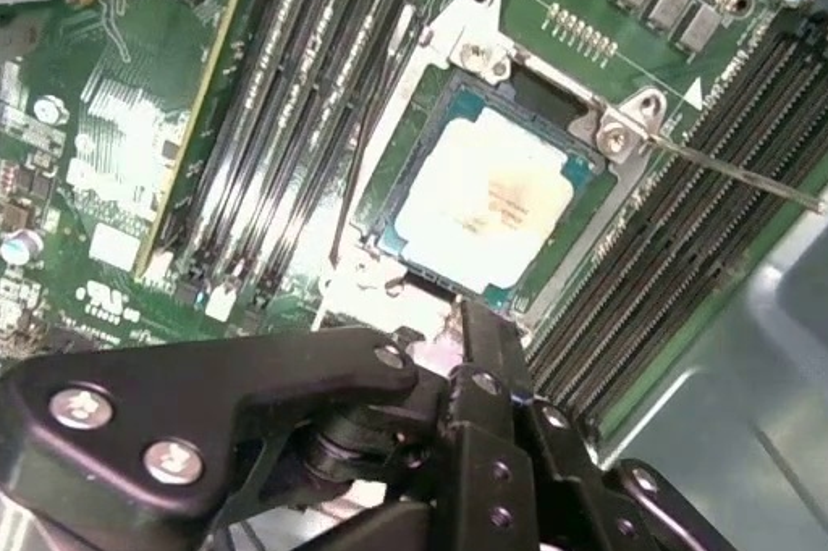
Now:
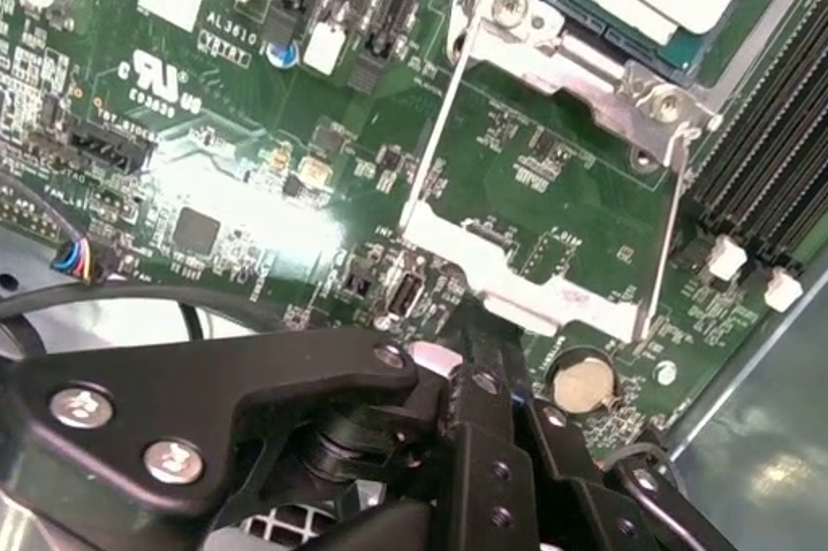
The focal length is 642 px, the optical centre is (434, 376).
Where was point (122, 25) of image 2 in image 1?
[78, 265]
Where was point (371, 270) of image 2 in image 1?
hidden
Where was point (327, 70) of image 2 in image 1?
[223, 319]
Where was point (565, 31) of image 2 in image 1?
[406, 280]
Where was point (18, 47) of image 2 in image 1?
[2, 278]
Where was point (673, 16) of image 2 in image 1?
[485, 275]
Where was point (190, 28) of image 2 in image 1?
[128, 268]
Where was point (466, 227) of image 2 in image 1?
hidden
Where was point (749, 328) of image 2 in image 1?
hidden
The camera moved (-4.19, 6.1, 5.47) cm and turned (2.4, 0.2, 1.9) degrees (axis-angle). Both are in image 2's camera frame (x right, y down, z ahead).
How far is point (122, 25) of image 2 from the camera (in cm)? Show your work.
In image 1: (78, 265)
Lens distortion: small
With the camera's turn undone = (78, 265) rotated by (-2.4, -0.2, -1.9) degrees = (74, 304)
Parallax in y = 304 - 25 = 279 px
Pixels from centre = 304 - 376 = -72 px
Depth = (focal length × move down - pixels from centre × move ahead) / parallax = (642 × 6.1 - (-72) × 5.47) / 279 = (3916.2 - (-393.84)) / 279 = 4310.04 / 279 = 15.4 cm
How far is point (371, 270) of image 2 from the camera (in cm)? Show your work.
In image 1: hidden, so can't triangulate
Estimated depth ≈ 18.6 cm
